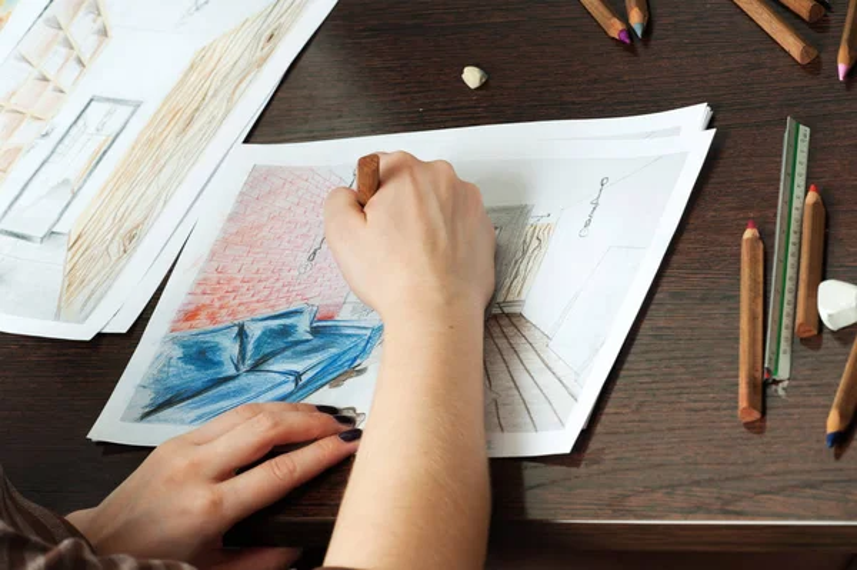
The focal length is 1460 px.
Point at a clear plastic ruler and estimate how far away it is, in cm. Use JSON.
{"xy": [787, 252], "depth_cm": 83.0}
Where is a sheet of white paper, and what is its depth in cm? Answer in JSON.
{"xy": [502, 187], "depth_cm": 92.5}
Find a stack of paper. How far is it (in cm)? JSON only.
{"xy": [330, 340], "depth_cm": 88.0}
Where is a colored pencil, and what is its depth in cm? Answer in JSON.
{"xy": [752, 326], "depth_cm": 80.3}
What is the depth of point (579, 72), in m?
0.984
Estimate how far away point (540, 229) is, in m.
0.891
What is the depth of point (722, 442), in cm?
77.2
